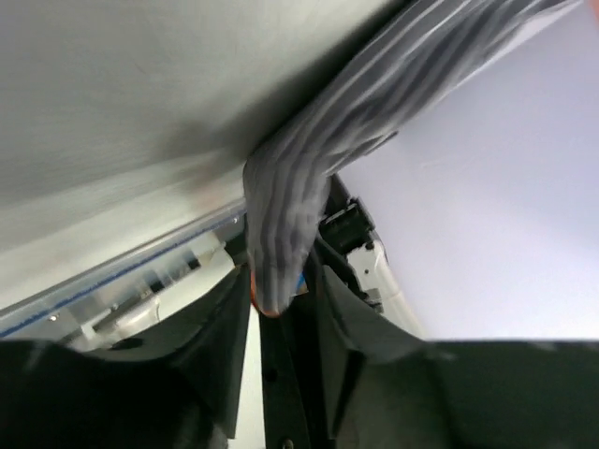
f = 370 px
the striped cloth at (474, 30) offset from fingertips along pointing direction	51 mm
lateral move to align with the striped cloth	Right: 65 mm
